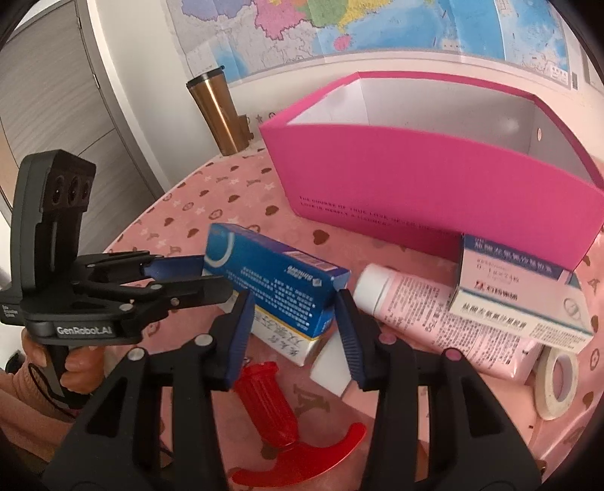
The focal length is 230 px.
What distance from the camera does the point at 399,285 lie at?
129mm

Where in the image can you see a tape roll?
[559,382]

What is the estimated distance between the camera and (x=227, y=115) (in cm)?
42.1

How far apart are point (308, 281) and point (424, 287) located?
0.072m

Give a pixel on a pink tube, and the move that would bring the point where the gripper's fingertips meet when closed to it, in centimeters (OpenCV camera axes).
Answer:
(434, 317), offset (8.1, 1.0, -1.8)

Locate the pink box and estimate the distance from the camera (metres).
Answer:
(434, 181), 0.122 metres

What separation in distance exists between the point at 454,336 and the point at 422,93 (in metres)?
0.321

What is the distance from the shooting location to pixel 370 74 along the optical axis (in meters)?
0.279

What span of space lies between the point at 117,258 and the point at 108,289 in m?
0.074

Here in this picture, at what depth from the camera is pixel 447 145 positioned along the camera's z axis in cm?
10.0

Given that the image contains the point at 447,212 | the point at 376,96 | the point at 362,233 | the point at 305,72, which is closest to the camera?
the point at 447,212

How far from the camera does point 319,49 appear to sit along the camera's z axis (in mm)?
319

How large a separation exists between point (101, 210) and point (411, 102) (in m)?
1.440

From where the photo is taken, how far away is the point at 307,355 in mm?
120

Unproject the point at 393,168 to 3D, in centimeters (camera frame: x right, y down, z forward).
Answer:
(6.5, -4.5, 13.6)

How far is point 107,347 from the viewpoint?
0.590 ft

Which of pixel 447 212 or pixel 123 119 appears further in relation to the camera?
pixel 123 119

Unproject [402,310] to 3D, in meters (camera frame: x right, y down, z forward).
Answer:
(0.065, 0.043, 0.122)

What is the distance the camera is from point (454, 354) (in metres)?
0.060

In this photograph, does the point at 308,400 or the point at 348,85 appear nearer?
the point at 308,400

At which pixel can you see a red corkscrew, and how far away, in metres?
(279, 407), 0.104 metres
